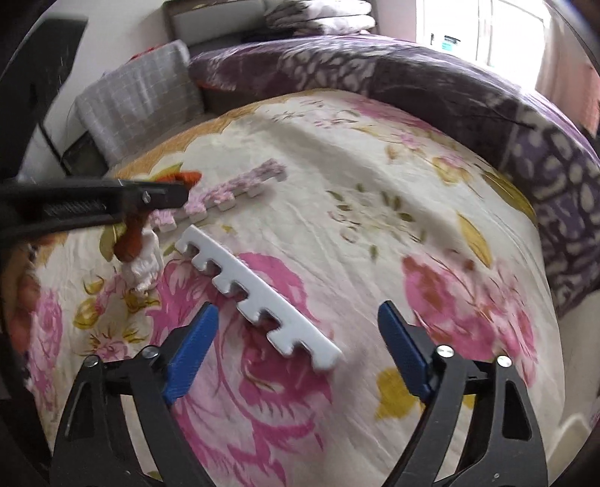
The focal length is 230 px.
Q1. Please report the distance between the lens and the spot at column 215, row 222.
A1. The spot at column 215, row 222 sits about 7.5in away.

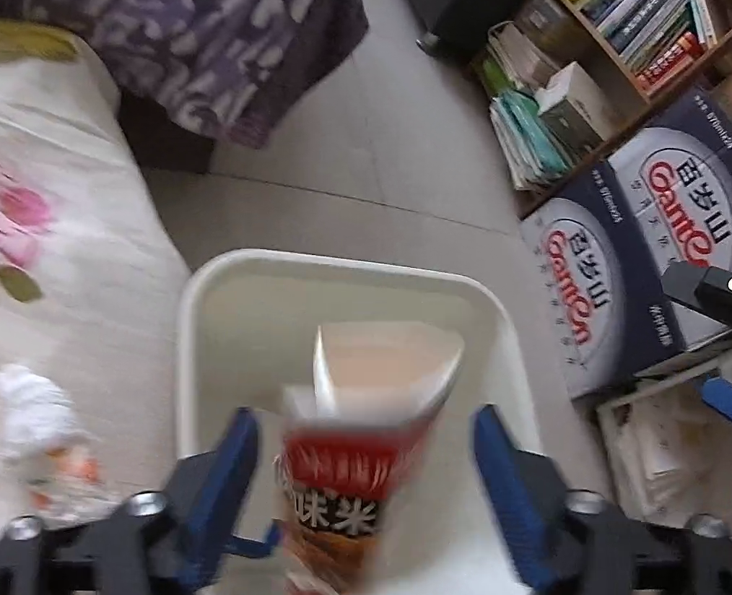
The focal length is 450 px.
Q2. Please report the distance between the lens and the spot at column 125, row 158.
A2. The spot at column 125, row 158 sits about 10.1in away.

